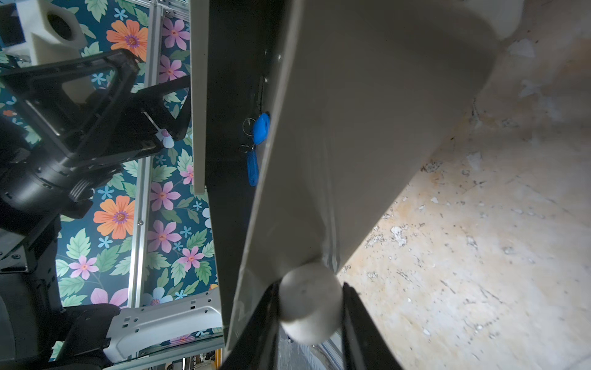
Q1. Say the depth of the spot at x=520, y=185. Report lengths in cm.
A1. 14.2

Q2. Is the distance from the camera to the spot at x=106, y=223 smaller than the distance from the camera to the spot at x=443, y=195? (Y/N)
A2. N

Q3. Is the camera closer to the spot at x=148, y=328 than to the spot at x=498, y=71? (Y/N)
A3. N

